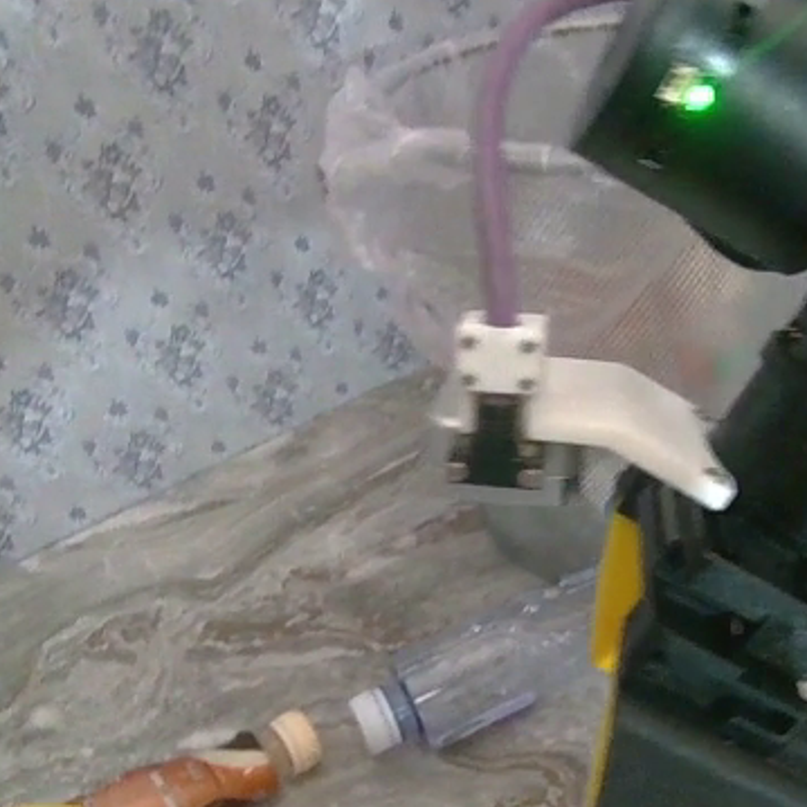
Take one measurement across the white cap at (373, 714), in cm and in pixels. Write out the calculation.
Actual size ≈ 3.1 cm
Opposite edges: (365, 693), (388, 749)
Apparent size = √((388 - 365)² + (749 - 693)²) = 61 px
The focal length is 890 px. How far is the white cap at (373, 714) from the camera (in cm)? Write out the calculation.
Depth = focal length · actual size / apparent size = 890 · 3.1 / 61 = 45.2 cm
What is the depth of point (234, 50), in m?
0.584
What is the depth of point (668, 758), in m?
0.202
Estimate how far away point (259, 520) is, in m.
0.652
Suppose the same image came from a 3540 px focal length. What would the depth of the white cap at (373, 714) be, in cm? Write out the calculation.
Depth = focal length · actual size / apparent size = 3540 · 3.1 / 61 = 179.9 cm
